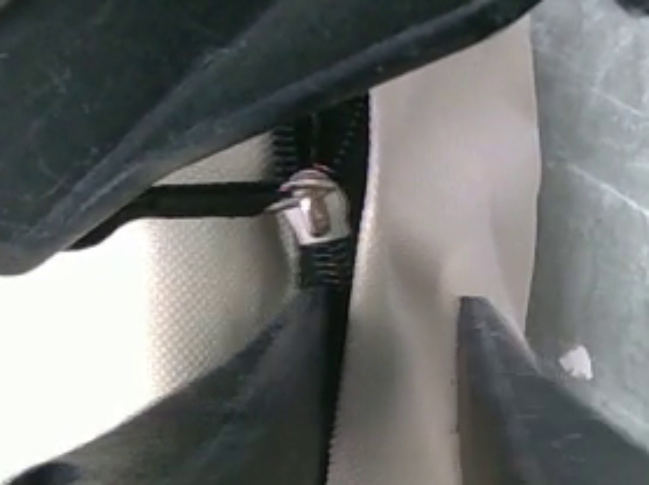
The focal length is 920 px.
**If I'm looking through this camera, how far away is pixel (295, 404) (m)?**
0.111 metres

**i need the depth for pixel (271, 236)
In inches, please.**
6.1 inches

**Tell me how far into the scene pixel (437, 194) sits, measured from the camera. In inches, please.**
6.3 inches

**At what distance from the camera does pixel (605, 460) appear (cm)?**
7.9 centimetres

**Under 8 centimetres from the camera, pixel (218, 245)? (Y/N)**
N

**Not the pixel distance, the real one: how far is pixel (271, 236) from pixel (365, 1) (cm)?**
8.6 centimetres

